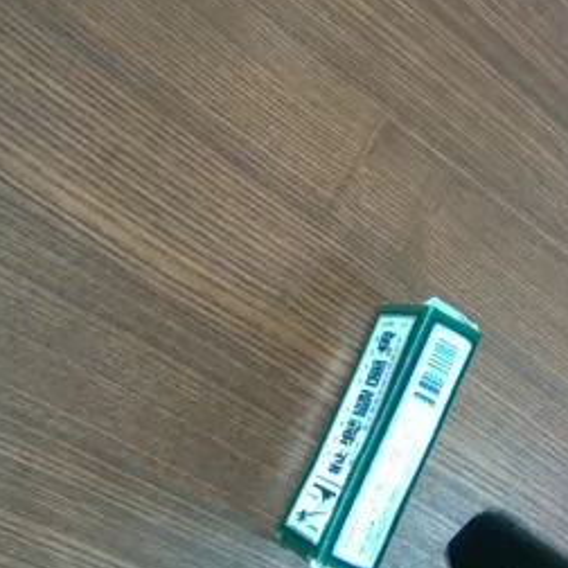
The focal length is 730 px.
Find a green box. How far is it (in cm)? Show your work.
Position in the image: (336, 528)
Edge pixels: (333, 422), (423, 463)
Span in pixels = sqrt((423 - 333)^2 + (463 - 422)^2) = 99 px
Physical span ≈ 3.5 cm
Depth = focal length * physical span / span in pixels = 730 * 3.5 / 99 = 25.8 cm
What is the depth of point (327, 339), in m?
0.269
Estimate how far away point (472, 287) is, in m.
0.294
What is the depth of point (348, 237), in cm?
27.2
